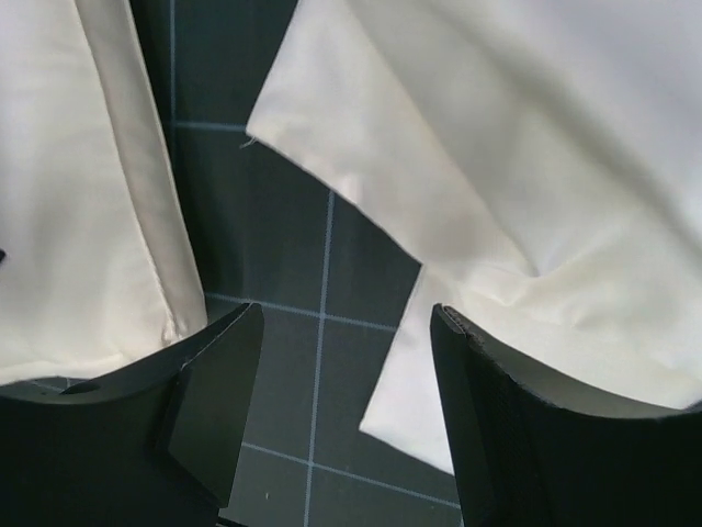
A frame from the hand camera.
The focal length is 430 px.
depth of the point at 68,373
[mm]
Close to 229 millimeters.
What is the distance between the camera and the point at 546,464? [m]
About 0.06 meters from the camera.
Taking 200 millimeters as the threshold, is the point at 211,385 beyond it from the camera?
Nope
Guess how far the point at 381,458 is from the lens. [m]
Its depth is about 0.27 meters.
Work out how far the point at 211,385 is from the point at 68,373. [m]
0.18 meters
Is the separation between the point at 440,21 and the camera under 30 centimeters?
Yep
